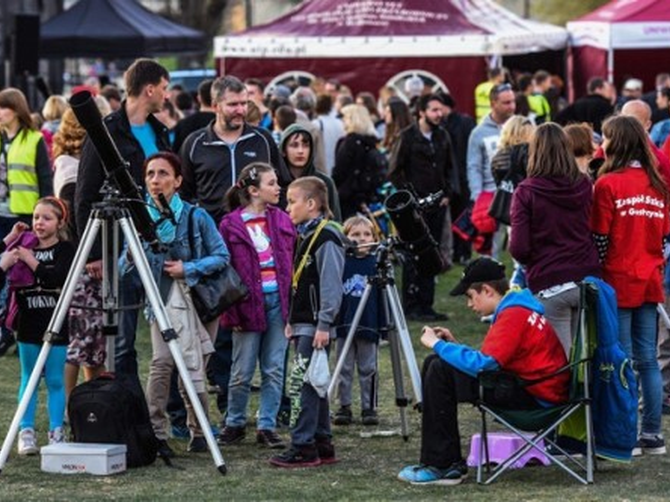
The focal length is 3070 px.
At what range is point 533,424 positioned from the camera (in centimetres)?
1398

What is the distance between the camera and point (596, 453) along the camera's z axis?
14471 millimetres

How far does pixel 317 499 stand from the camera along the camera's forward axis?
13.5m

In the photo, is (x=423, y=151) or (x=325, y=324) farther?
(x=423, y=151)

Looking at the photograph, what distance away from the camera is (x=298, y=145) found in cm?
1856

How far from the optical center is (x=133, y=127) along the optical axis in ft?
52.1

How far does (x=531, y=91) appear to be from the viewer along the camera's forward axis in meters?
38.0

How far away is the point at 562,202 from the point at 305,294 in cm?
164

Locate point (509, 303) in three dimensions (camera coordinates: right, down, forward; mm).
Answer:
(788, 239, 13881)

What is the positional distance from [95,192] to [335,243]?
1.38 meters

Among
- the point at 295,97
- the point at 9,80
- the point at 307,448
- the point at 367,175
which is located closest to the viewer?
the point at 307,448

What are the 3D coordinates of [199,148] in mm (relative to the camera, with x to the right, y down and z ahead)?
(-770, -585, 17501)

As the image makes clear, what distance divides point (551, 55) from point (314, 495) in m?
36.6

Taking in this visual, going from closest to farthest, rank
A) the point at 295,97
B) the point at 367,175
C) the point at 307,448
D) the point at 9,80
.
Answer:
the point at 307,448 → the point at 367,175 → the point at 295,97 → the point at 9,80

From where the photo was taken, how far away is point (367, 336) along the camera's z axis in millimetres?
17580

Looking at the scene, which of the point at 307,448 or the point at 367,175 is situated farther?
the point at 367,175

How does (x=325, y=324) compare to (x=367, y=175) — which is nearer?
(x=325, y=324)

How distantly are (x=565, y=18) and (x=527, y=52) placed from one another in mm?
33823

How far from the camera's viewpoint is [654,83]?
5251 centimetres

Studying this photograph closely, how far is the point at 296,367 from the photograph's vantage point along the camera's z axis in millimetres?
15807

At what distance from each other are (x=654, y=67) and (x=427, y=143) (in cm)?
2639

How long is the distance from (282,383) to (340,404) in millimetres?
1320

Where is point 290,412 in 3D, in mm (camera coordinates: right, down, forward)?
(-244, 884, 16796)
